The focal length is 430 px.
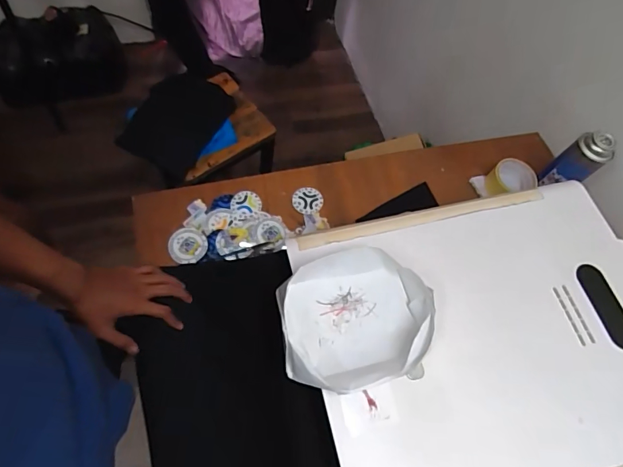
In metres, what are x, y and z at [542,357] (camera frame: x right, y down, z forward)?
(0.306, 0.162, 0.584)

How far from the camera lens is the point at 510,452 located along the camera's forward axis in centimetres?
53.0

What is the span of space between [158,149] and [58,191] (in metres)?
0.750

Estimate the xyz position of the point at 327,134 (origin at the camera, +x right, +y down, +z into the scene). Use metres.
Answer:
(0.067, -0.450, 1.868)

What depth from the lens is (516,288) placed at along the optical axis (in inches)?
24.28

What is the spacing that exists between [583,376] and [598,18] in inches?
50.07

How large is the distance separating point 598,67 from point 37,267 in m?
1.739

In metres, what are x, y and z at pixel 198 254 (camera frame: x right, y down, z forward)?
(-0.198, 0.034, 0.742)

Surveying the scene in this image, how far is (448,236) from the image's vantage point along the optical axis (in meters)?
0.634

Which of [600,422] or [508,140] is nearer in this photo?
[600,422]

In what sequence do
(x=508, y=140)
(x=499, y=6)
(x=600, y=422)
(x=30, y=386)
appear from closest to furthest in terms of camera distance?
(x=30, y=386)
(x=600, y=422)
(x=508, y=140)
(x=499, y=6)

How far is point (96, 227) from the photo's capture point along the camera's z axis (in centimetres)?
164.6

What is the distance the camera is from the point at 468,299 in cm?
60.2

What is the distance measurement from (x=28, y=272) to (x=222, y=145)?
711 mm

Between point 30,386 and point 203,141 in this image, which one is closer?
point 30,386

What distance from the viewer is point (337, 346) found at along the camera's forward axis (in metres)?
0.558

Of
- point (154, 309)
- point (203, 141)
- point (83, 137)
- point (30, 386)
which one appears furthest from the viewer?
point (83, 137)

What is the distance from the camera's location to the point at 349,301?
0.583 m

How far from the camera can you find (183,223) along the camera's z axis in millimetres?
766

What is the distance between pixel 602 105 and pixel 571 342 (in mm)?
1353

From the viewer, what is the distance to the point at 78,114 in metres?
1.710

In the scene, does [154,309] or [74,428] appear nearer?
[74,428]

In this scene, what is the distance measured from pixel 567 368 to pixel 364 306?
0.917ft
